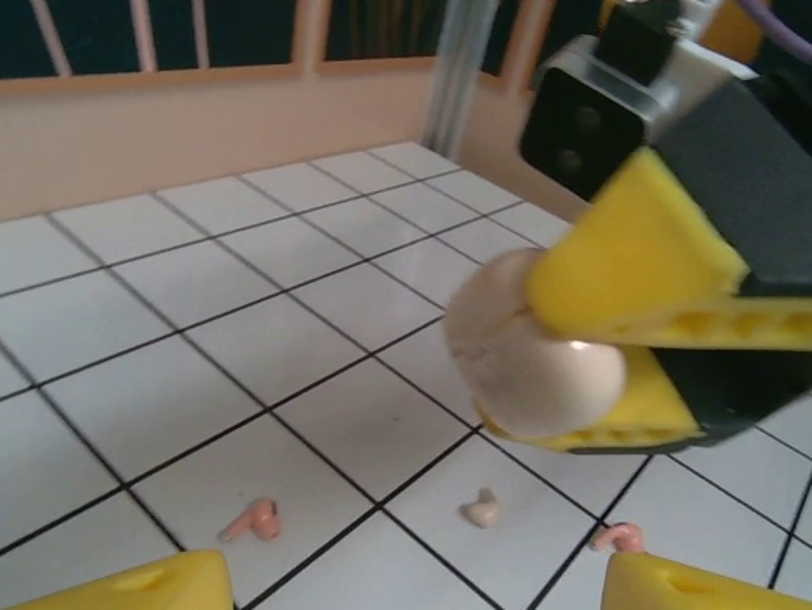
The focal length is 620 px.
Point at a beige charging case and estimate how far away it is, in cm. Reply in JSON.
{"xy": [536, 353], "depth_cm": 13.3}
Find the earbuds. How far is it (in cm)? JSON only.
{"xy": [483, 510], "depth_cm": 36.7}
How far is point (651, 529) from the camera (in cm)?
39.4
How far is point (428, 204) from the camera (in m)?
0.712
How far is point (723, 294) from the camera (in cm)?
11.5
